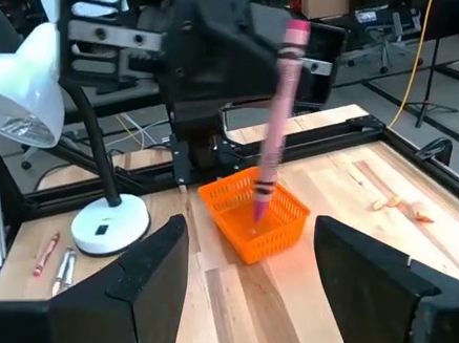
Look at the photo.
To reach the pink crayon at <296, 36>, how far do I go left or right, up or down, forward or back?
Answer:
Approximately 22 millimeters to the right, 59 millimeters up and 74 millimeters forward.
